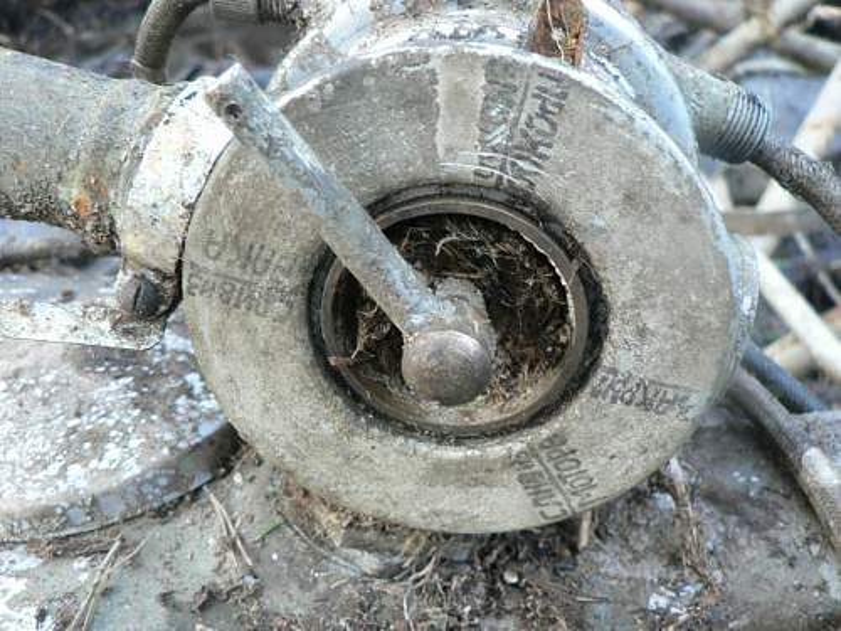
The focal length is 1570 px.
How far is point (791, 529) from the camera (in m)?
0.492
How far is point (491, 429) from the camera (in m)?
0.414
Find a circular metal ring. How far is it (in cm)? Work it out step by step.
Pixel: (485, 404)
Opposite edges: (317, 323), (586, 337)
Span in pixels = √((586 − 317)² + (337 − 323)²) = 269 px
Physical span ≈ 7.0 cm
Distance from the camera = focal length × physical span ÷ span in pixels = 1570 × 7.0 ÷ 269 = 40.9 cm
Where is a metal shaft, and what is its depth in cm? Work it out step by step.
Pixel: (367, 251)
Opposite edges: (222, 76), (481, 389)
Span in pixels = √((481 − 222)² + (389 − 76)²) = 406 px
Physical span ≈ 9.6 cm
Distance from the camera = focal length × physical span ÷ span in pixels = 1570 × 9.6 ÷ 406 = 37.1 cm
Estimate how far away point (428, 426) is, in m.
0.417
